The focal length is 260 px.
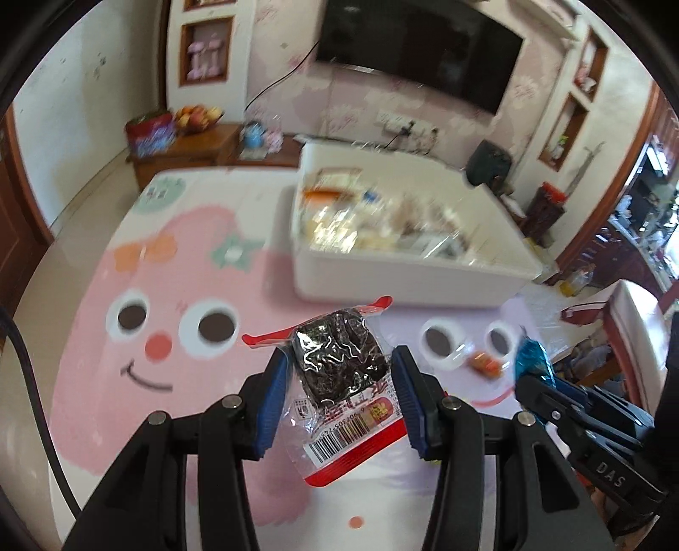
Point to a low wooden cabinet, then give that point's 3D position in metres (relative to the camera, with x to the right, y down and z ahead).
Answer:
(187,148), at (-0.638, -0.589, 0.858)

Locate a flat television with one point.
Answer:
(418, 49)

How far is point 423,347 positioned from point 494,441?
0.736 feet

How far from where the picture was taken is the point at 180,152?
33.14 inches

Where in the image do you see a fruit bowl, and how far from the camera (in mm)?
(198, 115), 890 mm

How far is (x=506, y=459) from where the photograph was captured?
0.179 feet

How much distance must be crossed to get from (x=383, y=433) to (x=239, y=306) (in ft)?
0.68

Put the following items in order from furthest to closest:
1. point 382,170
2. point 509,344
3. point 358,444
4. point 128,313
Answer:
point 382,170
point 509,344
point 128,313
point 358,444

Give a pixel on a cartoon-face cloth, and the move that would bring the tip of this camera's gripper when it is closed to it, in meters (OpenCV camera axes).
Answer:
(140, 297), offset (-0.236, -0.023, 0.118)

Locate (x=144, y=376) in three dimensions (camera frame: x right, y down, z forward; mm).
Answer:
(-194, 89, 198)

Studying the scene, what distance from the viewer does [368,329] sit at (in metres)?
0.12

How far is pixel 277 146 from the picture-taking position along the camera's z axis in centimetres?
114.4

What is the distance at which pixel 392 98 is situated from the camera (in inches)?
45.28

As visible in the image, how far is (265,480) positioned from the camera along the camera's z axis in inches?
6.65

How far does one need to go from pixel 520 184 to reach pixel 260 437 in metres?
2.07

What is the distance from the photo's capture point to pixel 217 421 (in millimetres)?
63

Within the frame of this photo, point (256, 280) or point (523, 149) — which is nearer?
point (256, 280)

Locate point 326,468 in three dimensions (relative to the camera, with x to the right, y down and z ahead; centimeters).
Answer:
(-0.5, 8.8, 10.5)

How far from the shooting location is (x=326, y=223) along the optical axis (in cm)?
29.0

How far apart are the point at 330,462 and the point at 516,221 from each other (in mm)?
1742

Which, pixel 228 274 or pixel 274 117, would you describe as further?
pixel 274 117
